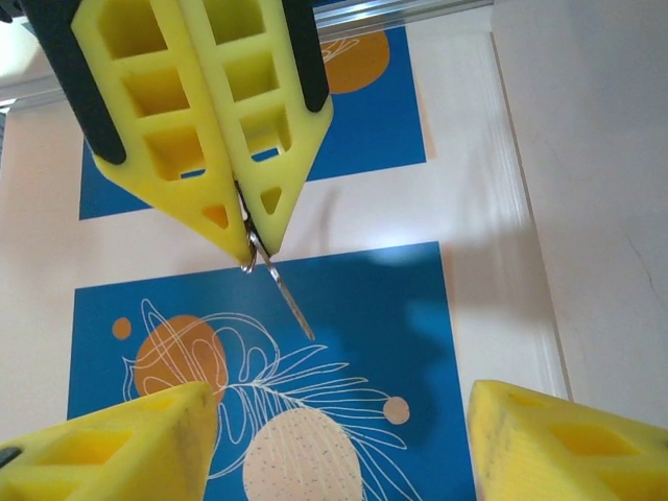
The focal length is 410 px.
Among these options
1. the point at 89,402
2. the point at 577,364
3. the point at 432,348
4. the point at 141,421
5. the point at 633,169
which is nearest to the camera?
the point at 141,421

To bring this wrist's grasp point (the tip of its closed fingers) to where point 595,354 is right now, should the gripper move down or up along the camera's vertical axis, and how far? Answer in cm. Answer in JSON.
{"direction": "down", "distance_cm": 7.0}

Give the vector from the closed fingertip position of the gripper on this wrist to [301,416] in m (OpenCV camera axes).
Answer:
(-0.049, 0.203, 0.490)

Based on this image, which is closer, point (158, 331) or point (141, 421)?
point (141, 421)

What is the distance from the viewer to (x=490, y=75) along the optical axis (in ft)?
2.08

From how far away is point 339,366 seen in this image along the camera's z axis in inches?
23.12

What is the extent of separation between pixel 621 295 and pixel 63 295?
2.630 feet

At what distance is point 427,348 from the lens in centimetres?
56.7

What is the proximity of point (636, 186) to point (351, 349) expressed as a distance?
0.40m

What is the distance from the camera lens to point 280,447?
580mm

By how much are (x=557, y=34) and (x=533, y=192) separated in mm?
196

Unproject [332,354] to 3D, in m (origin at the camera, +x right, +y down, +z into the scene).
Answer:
(-0.003, 0.151, 0.593)

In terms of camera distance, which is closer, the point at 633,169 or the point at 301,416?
the point at 633,169

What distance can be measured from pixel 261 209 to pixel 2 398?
2.768 ft

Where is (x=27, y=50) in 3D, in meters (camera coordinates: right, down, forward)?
(-0.614, -0.399, 0.814)

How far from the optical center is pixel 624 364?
0.35 metres

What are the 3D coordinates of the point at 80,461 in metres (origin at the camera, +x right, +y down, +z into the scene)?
(-0.043, 0.036, 0.069)

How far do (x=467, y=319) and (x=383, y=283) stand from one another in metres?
0.13

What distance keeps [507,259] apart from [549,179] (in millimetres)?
136

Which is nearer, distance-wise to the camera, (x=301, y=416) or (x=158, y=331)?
(x=301, y=416)

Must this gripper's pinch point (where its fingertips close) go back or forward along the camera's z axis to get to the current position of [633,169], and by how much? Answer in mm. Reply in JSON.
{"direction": "forward", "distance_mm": 208}

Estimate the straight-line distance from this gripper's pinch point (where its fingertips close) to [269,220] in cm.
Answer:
4.5

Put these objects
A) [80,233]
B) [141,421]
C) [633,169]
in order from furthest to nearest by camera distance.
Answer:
[80,233], [633,169], [141,421]

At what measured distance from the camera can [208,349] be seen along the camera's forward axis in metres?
0.63

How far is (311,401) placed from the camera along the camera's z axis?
0.58 meters

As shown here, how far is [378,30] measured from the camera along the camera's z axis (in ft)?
2.29

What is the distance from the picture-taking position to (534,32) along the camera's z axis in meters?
0.46
